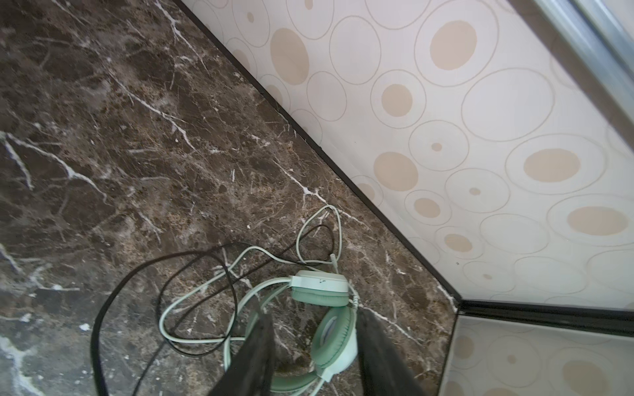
I'm trying to figure out how much farther back pixel column 211, row 61 is than pixel column 223, row 252. Any idea?
1) 10.9 cm
2) 5.0 cm
Answer: 1
Camera distance of pixel column 553, row 216?
1) 89.5 cm
2) 37.3 cm
3) 57.8 cm
Answer: 2
If I'm looking through this camera, how far away is pixel column 573, row 227?
1) 36.5 cm
2) 24.0 cm
Answer: 1
How long would a straight line from pixel column 333, row 267 to pixel column 573, row 227 be?
1) 41.5 cm
2) 22.3 cm
Answer: 1
How much distance separates the camera from pixel column 241, row 216?
1) 61.7 cm
2) 43.4 cm
Answer: 2
How far off is pixel column 333, row 267 from whoever took this picture?
1) 47.9 cm
2) 72.3 cm
Answer: 1
Pixel column 476, row 175 — depth?
1) 40.7 cm
2) 83.3 cm
3) 170.3 cm
Answer: 1
